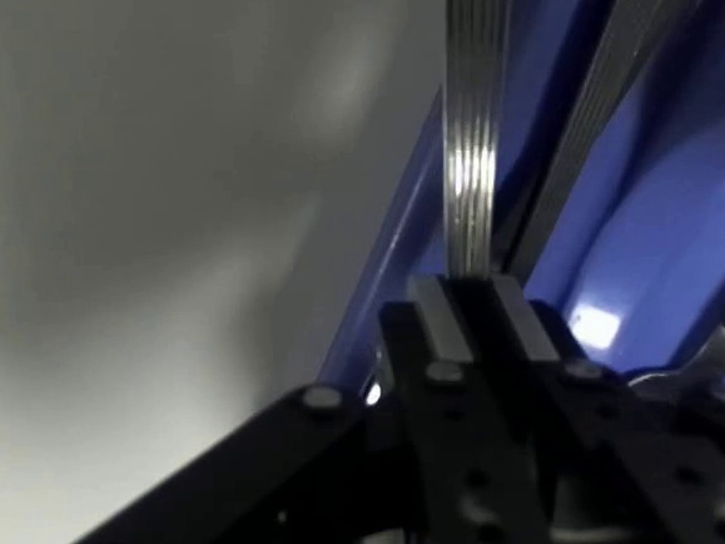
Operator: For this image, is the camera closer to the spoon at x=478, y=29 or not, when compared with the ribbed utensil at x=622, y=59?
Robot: yes
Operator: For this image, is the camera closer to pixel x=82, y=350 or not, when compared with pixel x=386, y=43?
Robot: no
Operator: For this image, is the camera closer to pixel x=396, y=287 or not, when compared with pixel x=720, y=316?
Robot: yes
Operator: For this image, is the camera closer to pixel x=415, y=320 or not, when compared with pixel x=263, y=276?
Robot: yes
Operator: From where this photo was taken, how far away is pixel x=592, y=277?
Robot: Close to 268 mm.
